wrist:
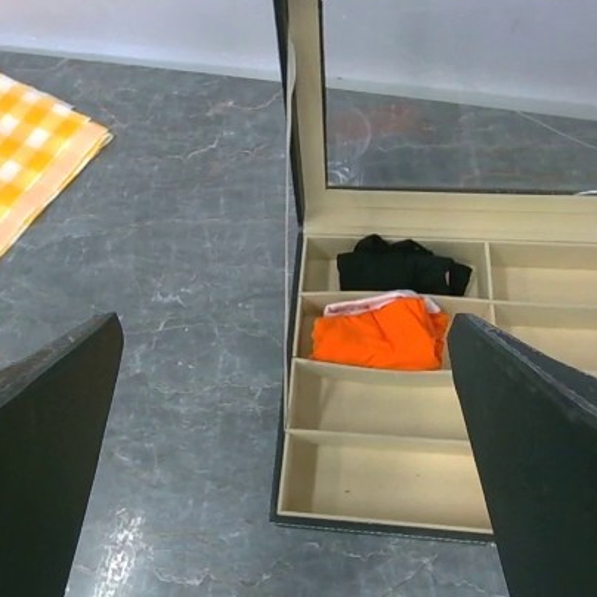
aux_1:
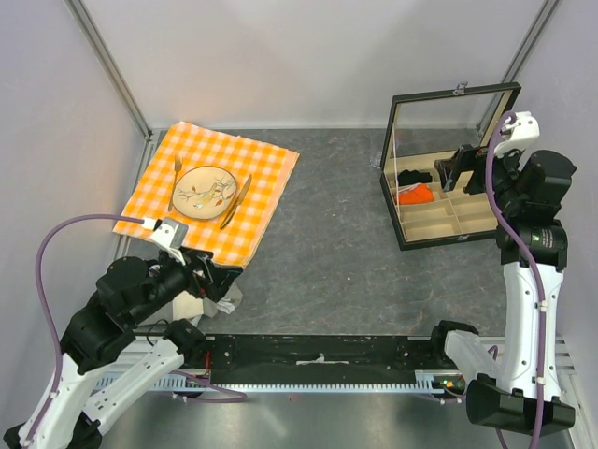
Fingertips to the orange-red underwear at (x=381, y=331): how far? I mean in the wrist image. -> Around 0.334 meters, I'd say.
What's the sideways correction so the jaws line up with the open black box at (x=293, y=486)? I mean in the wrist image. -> Approximately 0.003 meters to the right.
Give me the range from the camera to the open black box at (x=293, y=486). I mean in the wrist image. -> About 0.445 meters from the camera.
